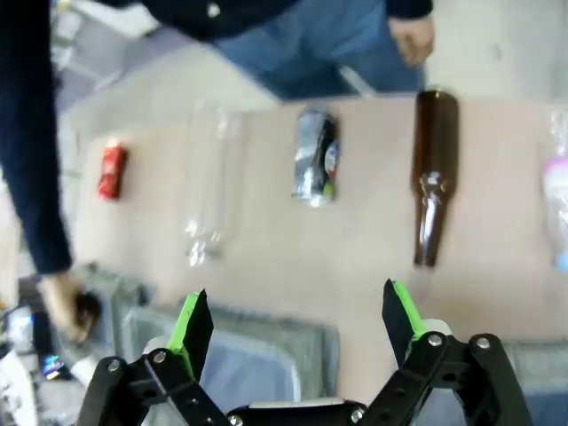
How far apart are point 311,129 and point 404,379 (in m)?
0.343

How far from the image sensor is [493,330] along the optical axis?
29.3cm

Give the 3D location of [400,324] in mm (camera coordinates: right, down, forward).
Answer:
(46, 42, 119)

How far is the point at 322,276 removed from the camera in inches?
15.96

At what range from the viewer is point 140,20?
2172 mm

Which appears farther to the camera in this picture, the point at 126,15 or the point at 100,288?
the point at 126,15

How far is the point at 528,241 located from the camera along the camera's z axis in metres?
0.285

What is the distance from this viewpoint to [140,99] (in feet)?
7.230

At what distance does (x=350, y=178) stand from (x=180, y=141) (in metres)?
0.341

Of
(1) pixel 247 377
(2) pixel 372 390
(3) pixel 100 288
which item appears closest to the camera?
(2) pixel 372 390

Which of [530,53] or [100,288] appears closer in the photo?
[100,288]

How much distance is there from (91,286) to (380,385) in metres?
0.501

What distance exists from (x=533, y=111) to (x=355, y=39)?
0.294 meters

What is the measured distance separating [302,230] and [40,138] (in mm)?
390

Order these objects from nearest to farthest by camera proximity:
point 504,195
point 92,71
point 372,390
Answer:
point 504,195 < point 372,390 < point 92,71

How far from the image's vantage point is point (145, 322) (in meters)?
0.444

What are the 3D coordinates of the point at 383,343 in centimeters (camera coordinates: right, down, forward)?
(11.8, 14.7, 35.5)

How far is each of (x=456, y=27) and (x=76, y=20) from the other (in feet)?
13.425

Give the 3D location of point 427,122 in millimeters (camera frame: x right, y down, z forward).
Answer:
(154, -104, 316)

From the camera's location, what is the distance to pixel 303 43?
0.456 m

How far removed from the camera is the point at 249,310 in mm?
453

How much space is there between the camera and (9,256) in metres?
1.221

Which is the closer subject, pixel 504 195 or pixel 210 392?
pixel 504 195
